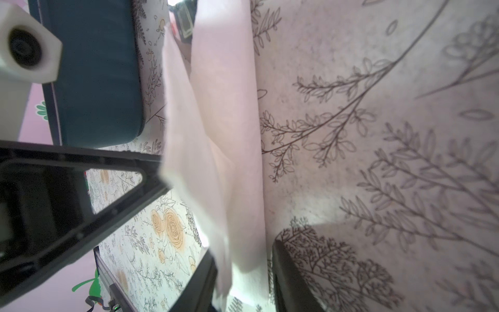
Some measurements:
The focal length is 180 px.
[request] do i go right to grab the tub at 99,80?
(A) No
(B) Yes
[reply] (A)
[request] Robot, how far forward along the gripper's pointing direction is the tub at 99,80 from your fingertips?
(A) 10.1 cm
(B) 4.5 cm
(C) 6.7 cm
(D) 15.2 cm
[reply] (A)
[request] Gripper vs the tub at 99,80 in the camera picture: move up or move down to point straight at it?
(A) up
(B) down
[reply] (A)
